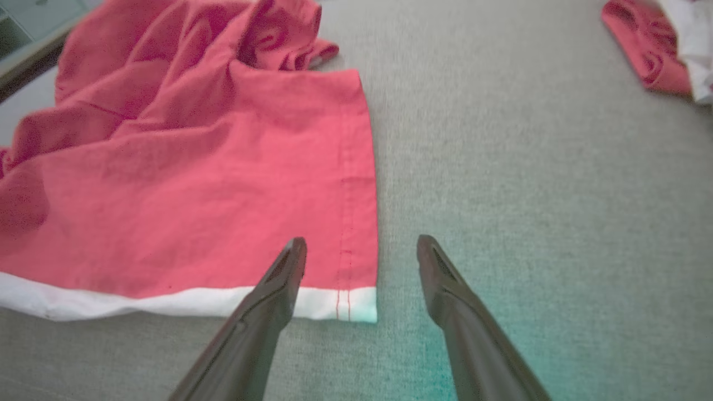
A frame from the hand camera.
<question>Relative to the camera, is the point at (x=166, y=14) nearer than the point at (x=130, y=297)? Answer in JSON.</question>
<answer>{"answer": false}</answer>
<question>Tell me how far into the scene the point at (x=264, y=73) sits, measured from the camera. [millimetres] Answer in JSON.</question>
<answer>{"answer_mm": 177}</answer>
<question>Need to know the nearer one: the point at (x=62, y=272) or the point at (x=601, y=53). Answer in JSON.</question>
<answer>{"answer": "point at (x=62, y=272)"}</answer>
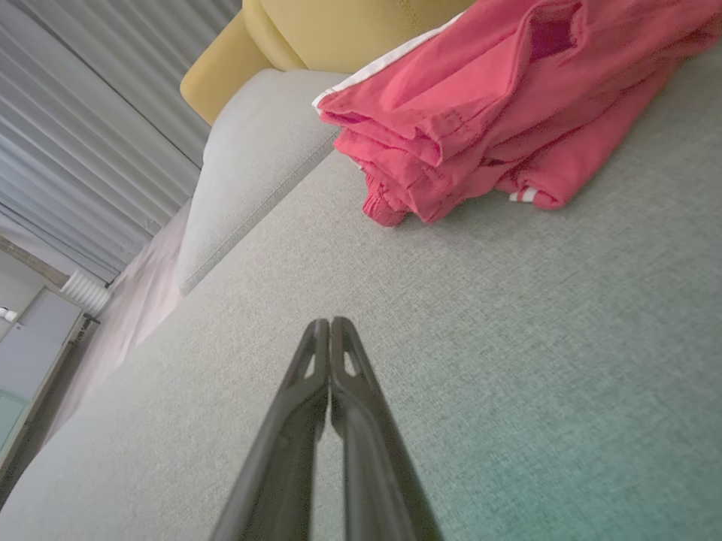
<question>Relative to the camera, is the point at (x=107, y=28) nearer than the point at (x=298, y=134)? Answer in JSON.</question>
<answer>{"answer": false}</answer>
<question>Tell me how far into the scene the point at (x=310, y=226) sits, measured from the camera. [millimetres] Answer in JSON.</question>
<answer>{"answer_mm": 318}</answer>
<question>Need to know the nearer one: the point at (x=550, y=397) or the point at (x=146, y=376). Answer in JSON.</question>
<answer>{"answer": "point at (x=550, y=397)"}</answer>
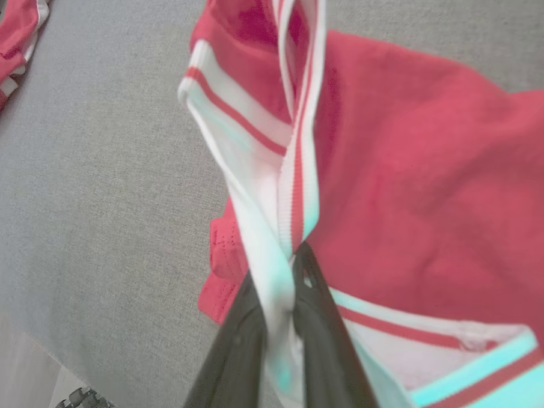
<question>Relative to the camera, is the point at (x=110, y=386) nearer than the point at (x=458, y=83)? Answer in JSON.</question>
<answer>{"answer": false}</answer>
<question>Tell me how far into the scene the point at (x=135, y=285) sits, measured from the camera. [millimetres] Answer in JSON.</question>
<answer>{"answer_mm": 220}</answer>
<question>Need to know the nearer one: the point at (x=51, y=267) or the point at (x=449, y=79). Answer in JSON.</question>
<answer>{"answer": "point at (x=449, y=79)"}</answer>
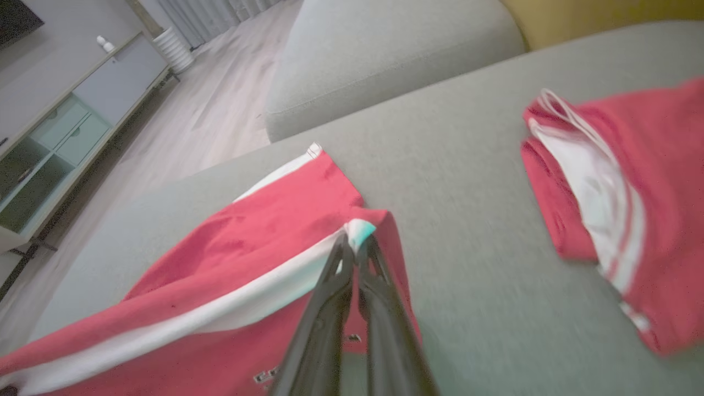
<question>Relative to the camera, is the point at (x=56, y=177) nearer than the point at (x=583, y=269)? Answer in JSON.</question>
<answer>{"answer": false}</answer>
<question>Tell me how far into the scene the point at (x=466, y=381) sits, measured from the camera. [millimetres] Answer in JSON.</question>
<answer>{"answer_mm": 170}</answer>
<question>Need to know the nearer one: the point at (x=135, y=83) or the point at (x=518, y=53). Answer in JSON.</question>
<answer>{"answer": "point at (x=518, y=53)"}</answer>
